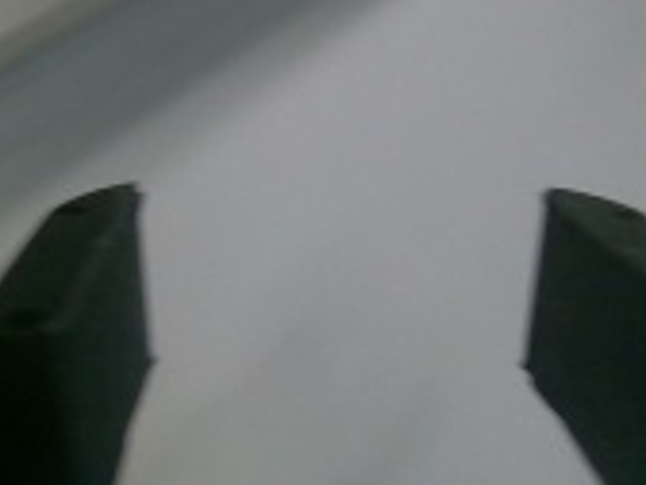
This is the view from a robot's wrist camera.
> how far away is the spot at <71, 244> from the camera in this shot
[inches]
The distance from the camera to the spot at <71, 244> is 3.6 in.
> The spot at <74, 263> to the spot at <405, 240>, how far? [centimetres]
distance from the spot at <74, 263> to the spot at <405, 240> is roughly 13.8 cm
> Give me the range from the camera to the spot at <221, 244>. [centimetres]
The spot at <221, 244> appears at a camera distance of 21.1 cm.
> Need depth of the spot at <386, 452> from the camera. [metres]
The spot at <386, 452> is at a depth of 0.183 m.
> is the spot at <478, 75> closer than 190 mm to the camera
No.
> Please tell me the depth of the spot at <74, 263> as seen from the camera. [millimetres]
The distance from the camera to the spot at <74, 263> is 86 mm.
